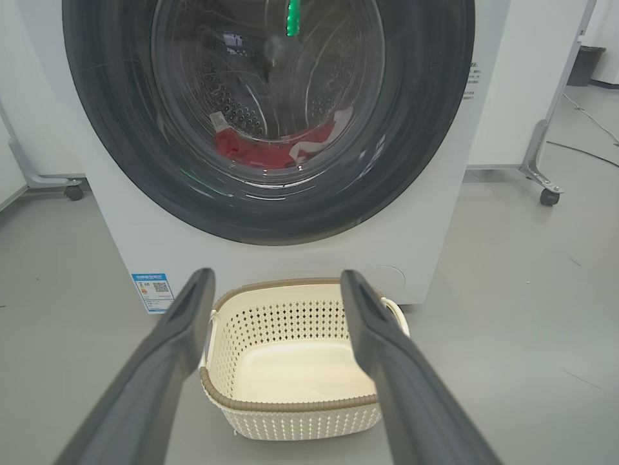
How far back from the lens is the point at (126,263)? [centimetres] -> That's 53.1 centimetres.
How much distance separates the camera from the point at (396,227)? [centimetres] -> I'd say 53.0 centimetres.
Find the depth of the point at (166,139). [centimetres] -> Approximately 42.0 centimetres.
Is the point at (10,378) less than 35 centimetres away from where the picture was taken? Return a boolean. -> False
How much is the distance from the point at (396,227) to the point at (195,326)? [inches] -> Close to 19.0 inches.
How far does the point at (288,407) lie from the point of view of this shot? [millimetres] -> The depth is 343 millimetres.
